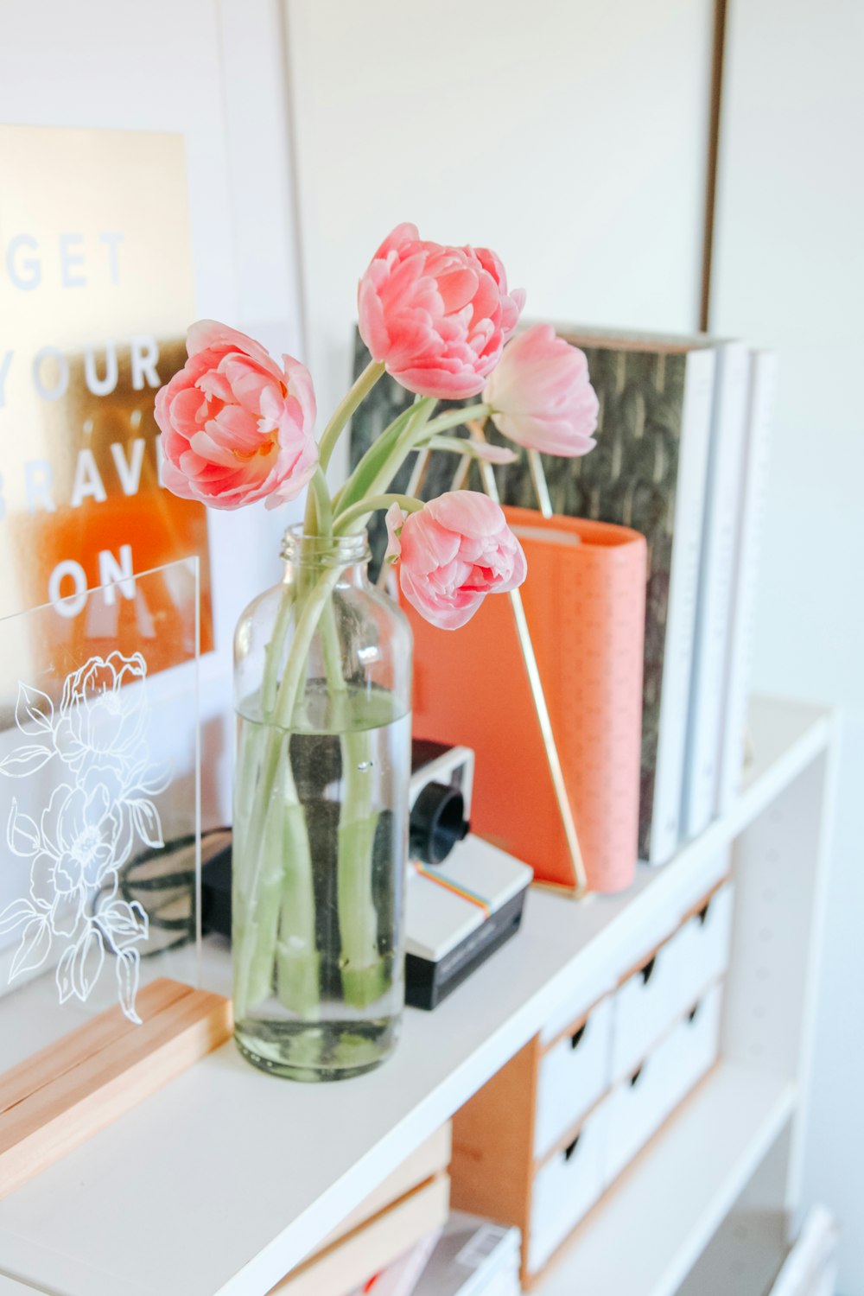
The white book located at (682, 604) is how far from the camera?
Estimated at 106.1 centimeters.
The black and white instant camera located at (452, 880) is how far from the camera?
Estimated at 98.4 centimeters.
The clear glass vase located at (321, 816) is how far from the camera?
Estimated at 86.3 centimeters.
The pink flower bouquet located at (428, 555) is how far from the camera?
Estimated at 78.6 centimeters.
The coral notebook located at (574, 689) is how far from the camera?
Estimated at 101.6 centimeters.
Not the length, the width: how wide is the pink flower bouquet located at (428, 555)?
Around 14.6 centimeters, I'd say.
